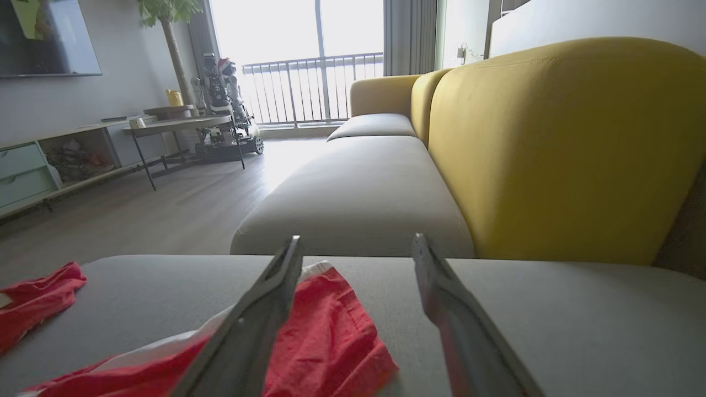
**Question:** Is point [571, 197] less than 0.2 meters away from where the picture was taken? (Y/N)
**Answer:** N

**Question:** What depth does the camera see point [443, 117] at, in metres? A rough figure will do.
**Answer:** 1.0 meters

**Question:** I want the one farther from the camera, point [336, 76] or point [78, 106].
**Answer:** Point [336, 76]

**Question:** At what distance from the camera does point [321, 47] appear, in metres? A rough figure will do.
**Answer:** 3.1 meters

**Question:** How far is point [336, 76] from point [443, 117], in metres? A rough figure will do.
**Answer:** 2.5 meters

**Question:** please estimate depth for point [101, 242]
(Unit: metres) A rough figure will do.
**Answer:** 1.3 meters

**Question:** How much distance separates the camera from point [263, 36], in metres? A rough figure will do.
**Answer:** 3.1 meters

